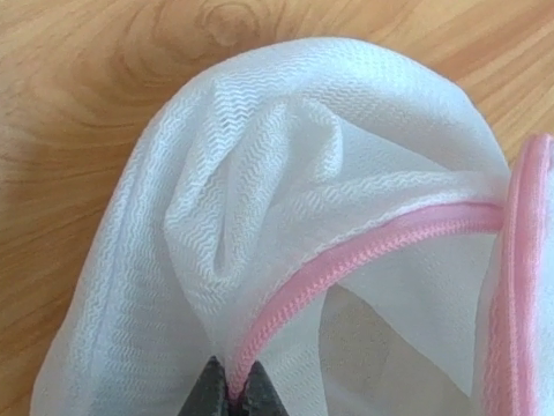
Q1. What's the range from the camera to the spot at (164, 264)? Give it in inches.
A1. Roughly 5.4 inches from the viewpoint.

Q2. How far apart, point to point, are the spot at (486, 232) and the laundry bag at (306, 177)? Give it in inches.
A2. Just about 1.4 inches.

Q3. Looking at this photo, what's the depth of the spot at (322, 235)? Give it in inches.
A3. 5.3 inches, roughly.

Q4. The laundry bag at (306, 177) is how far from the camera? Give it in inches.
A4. About 5.6 inches.

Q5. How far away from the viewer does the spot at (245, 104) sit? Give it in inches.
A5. It's about 5.7 inches away.

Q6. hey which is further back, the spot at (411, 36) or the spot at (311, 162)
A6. I'd go with the spot at (411, 36).

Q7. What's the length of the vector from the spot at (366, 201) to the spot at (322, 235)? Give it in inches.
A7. They're about 0.4 inches apart.

